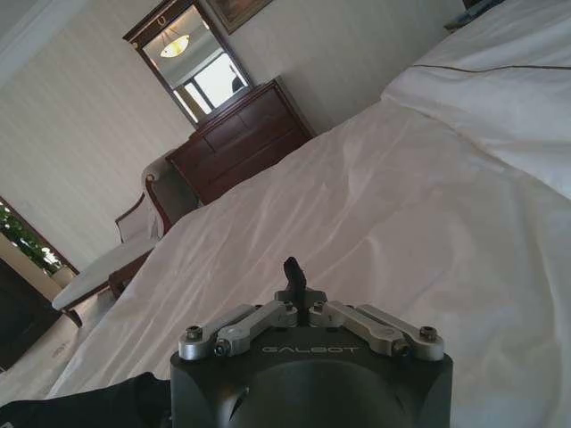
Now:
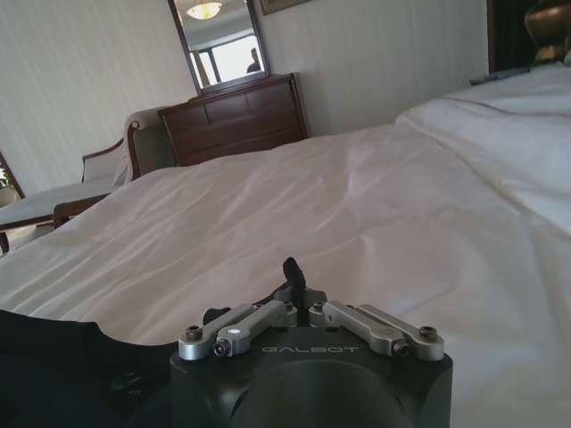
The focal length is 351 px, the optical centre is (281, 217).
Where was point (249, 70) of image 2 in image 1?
[234, 88]
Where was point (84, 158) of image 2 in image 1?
[116, 221]
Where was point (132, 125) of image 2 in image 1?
[148, 179]
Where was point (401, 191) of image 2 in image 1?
[394, 180]
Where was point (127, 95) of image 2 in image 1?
[134, 153]
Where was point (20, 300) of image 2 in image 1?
[110, 377]
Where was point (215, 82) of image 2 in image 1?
[208, 110]
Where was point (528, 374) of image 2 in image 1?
[514, 329]
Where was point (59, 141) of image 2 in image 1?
[91, 213]
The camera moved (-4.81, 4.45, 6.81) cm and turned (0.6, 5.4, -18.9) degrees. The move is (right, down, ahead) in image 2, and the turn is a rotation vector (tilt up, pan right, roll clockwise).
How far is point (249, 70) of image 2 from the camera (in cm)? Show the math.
Same point in image 1: (234, 88)
Lens distortion: small
Corrected for the turn = (234, 88) rotated by (-0.6, -5.4, 18.9) degrees = (245, 77)
Disparity in y = 77 - 70 = 7 px, too small to triangulate
Depth by eye ~ 311.1 cm
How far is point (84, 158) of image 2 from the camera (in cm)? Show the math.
Same point in image 1: (116, 221)
Lens distortion: small
Corrected for the turn = (116, 221) rotated by (-0.6, -5.4, 18.9) degrees = (82, 163)
Disparity in y = 163 - 158 = 5 px, too small to triangulate
Depth by eye ~ 353.4 cm
